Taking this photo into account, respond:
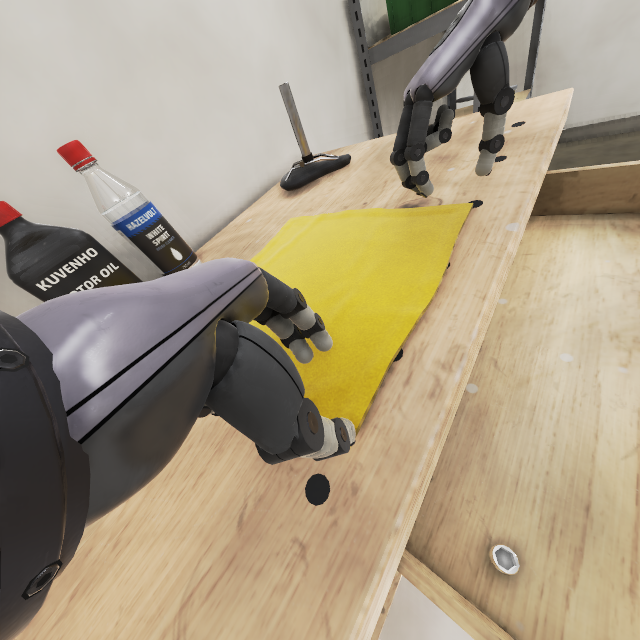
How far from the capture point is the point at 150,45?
48.2 cm

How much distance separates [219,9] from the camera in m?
0.55

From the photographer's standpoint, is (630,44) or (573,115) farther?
(573,115)

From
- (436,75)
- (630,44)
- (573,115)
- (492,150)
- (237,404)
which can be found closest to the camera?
(237,404)

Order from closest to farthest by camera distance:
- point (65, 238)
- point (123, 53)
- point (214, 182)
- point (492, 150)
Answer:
point (492, 150)
point (65, 238)
point (123, 53)
point (214, 182)

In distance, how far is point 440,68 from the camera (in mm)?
221

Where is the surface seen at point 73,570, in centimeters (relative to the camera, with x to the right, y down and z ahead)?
(-19.9, 20.2, 20.2)

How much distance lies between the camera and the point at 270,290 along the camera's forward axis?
135 millimetres

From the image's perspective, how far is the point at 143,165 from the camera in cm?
51.3

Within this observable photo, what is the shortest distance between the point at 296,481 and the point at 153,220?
46.7cm

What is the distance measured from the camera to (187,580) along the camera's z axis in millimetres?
168

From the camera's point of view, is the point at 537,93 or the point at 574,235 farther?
the point at 537,93

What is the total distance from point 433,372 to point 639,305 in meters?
0.34

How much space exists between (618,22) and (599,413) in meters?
2.51

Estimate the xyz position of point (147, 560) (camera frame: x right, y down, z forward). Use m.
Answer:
(-0.128, 0.178, 0.186)

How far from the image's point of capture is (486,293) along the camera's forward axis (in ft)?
0.74

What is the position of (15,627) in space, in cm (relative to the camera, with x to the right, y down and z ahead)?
(-4.1, 4.1, 3.4)

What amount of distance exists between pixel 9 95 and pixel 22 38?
0.09 m

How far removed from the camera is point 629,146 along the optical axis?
156.8cm

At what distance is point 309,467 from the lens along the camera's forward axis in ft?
0.61

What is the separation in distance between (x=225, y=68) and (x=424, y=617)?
4.855ft

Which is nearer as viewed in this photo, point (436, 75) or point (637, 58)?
point (436, 75)

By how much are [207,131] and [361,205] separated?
0.44 metres
